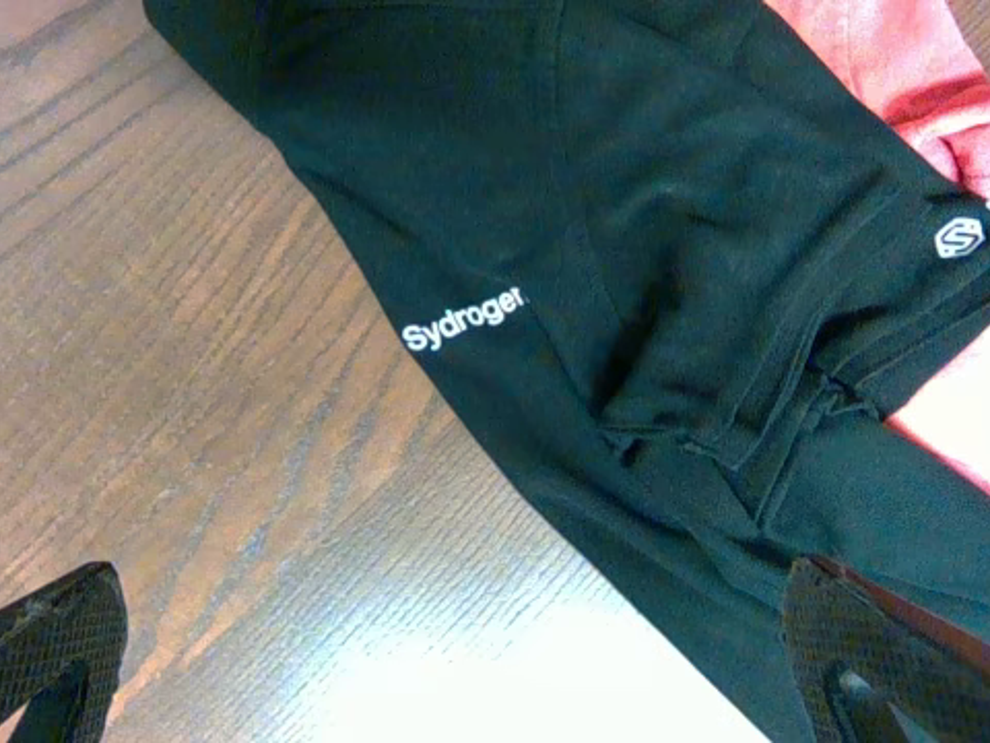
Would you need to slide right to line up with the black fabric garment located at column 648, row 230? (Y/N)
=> Y.
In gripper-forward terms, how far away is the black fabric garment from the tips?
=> About 8.8 in.
